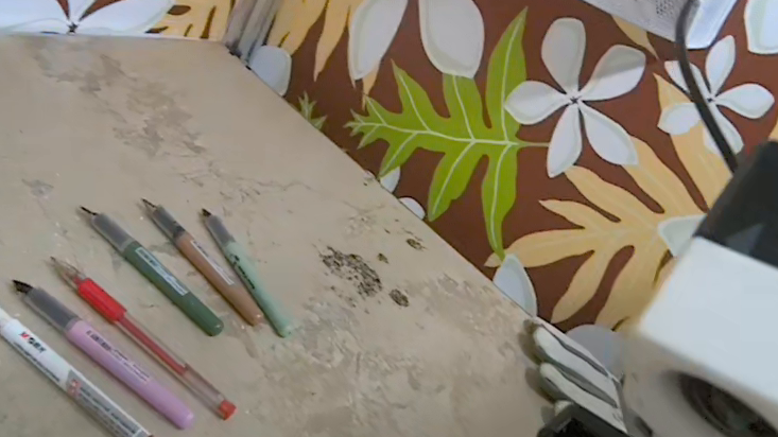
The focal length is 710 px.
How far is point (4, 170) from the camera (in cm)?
46.2
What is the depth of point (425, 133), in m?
0.80
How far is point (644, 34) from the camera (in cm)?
67.6
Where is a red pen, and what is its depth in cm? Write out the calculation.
Pixel: (99, 299)
Edge pixels: (51, 259), (232, 413)
Span in the image = sqrt((232 - 51)^2 + (413 - 259)^2) = 238 px
Actual span: about 13.7 cm
Depth = focal length * actual span / span in the image = 710 * 13.7 / 238 = 40.9 cm
